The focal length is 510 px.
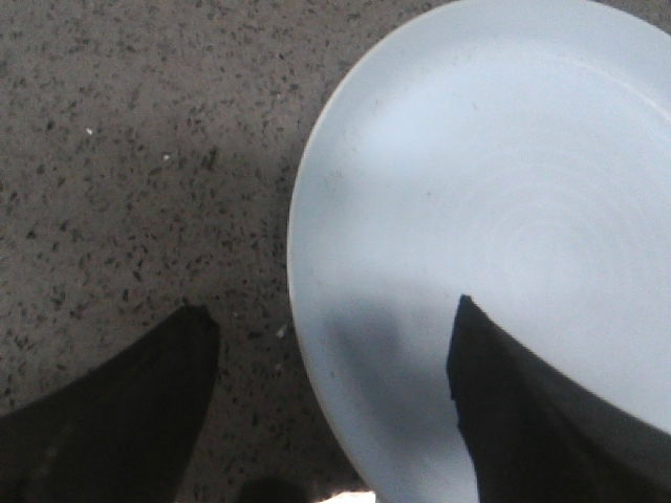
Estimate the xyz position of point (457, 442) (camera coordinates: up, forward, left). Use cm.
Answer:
(-6.6, 16.0, -3.7)

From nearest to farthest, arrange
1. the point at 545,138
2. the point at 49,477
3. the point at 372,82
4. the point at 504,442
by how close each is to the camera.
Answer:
the point at 49,477 < the point at 504,442 < the point at 372,82 < the point at 545,138

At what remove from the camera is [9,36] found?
16.8cm

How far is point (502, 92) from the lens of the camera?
18.8cm

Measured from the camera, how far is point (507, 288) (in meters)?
0.176

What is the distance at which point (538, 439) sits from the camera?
78 mm

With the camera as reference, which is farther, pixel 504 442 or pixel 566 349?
pixel 566 349

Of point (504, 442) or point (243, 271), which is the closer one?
point (504, 442)

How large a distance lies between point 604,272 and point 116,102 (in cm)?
17.7

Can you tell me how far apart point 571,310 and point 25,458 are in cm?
16.6

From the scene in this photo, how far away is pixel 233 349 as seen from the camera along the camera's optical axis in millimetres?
157

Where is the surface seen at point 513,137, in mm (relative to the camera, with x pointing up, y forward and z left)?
(33, 190, -65)

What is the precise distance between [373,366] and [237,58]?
11.4cm

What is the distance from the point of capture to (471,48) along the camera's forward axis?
18.0 cm

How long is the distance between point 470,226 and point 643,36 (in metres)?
0.096

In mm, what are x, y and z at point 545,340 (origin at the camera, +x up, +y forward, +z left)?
(-38, 174, -70)

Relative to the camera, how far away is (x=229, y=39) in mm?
182

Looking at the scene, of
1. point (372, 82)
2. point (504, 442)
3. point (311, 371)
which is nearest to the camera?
point (504, 442)

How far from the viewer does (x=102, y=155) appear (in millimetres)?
164

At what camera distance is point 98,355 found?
0.490 ft

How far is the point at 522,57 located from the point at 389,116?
0.058m

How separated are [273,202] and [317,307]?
0.131ft
